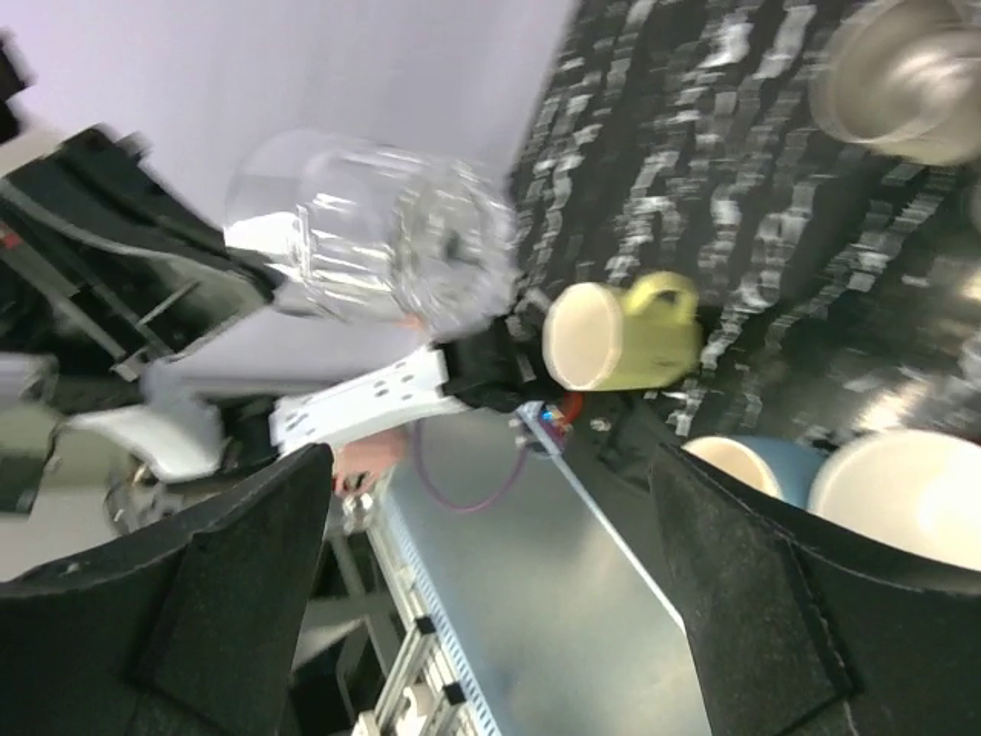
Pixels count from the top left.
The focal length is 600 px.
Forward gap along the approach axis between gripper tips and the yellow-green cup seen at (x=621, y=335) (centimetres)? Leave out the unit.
22.2
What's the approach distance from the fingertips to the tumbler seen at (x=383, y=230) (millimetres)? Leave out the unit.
97
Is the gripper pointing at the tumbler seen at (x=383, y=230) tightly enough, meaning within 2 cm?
No.
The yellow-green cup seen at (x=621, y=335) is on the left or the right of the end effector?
right
